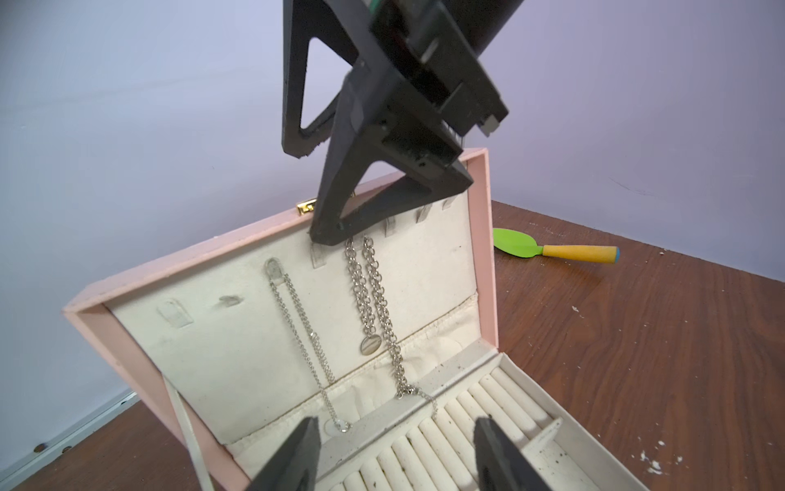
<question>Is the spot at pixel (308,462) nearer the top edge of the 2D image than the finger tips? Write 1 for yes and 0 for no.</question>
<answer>0</answer>
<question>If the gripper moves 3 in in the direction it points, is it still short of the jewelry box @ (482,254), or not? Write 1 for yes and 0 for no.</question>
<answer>1</answer>
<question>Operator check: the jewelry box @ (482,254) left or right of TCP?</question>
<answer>right</answer>
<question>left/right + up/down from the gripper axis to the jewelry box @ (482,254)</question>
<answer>right: 3.2 in, down: 0.9 in</answer>
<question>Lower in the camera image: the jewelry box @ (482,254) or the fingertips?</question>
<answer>the fingertips</answer>
